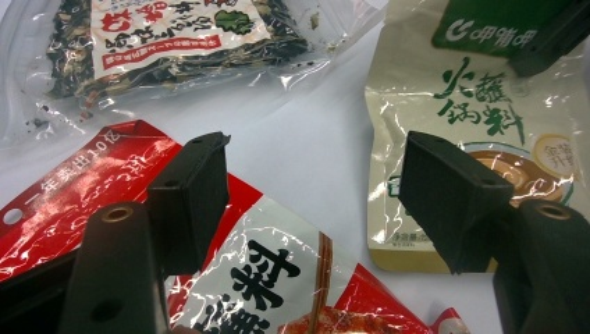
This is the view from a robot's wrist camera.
Prompt: In terms of distance to the camera, which is greater: the red packet near [84, 194] or pixel [547, 206]?
Response: The red packet near [84, 194]

Prompt: Tell me how far into the scene the beige pouch near [472, 118] sits, measured from the camera.
Response: 0.173 m

Prompt: What's the camera depth reading for pixel [152, 227]?
Response: 0.070 m

Prompt: Depth to pixel [260, 176], please.
Response: 0.171 m

Prompt: How far is pixel [462, 162] from me, looking through this camera?
Response: 0.084 m

Prompt: Length of the straight line joining pixel [558, 86] and the beige pouch near [472, 118]?
Response: 0.062 m

Prompt: Quick check: how far is the red packet near [84, 194] from pixel [462, 162]?
Response: 0.172 m

